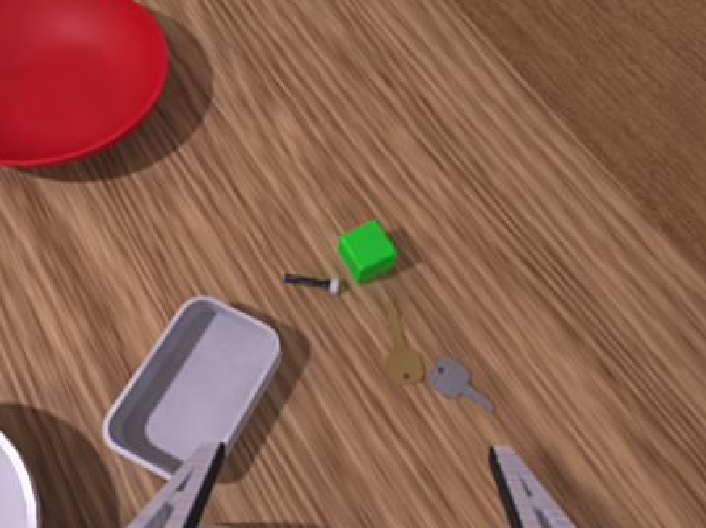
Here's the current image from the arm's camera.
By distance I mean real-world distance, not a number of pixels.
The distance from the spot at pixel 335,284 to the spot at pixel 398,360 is 58mm.
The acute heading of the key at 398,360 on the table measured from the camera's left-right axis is 80°.
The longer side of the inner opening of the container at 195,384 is 81mm.
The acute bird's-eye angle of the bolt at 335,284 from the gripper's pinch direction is 7°.
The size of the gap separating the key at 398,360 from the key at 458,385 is 4mm.
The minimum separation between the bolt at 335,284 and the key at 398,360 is 30mm.
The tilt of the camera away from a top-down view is 23°.
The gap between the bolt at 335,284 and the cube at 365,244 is 9mm.
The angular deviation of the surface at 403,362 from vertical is 90°.
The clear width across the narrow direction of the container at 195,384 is 53mm.
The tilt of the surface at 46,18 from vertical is 47°.
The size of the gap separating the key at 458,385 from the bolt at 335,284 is 72mm.
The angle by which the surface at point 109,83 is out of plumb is 90°.
